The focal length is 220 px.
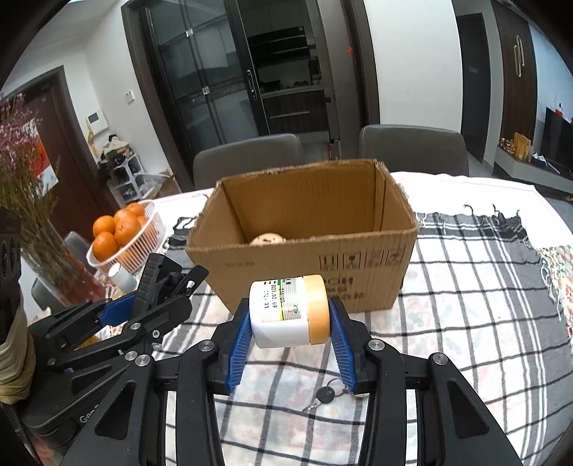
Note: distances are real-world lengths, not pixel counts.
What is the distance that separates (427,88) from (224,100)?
4.305 feet

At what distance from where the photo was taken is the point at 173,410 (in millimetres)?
214

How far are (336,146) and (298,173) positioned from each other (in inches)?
56.53

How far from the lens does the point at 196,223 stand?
0.238 m

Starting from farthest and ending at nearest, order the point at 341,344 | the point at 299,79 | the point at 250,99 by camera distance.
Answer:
1. the point at 299,79
2. the point at 250,99
3. the point at 341,344

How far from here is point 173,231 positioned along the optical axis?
20.66 inches

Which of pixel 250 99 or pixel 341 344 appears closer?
pixel 341 344

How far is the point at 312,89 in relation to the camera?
2.478m

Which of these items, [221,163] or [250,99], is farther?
[250,99]

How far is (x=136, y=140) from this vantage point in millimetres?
1342

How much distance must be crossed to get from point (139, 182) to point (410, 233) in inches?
76.67

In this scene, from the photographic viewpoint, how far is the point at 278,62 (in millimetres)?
2479

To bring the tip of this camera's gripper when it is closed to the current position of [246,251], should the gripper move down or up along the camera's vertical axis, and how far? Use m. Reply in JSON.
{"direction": "up", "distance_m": 0.033}

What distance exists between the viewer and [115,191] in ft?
4.725

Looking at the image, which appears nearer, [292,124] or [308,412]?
[308,412]

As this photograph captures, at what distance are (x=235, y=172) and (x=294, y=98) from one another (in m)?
2.740

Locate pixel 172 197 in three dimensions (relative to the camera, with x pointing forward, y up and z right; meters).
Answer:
(0.689, 0.175, -0.413)

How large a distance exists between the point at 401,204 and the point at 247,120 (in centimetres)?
145.6

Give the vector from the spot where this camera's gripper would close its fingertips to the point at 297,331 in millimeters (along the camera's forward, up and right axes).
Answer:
(-27, -4, 2)

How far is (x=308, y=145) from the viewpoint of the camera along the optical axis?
106.34 inches

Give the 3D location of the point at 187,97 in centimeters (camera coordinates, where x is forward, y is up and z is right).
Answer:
(120.3, 108.0, -74.0)

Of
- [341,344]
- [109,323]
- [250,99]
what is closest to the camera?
[341,344]

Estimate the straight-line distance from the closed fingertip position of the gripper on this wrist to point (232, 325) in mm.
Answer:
47

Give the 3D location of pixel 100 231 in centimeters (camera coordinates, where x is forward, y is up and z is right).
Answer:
(43.7, 4.2, -51.5)

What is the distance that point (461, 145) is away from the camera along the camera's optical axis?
1.570 feet

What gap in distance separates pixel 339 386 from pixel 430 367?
198mm

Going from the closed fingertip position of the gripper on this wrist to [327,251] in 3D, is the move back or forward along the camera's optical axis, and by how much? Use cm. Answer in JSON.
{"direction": "forward", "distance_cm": 6.3}
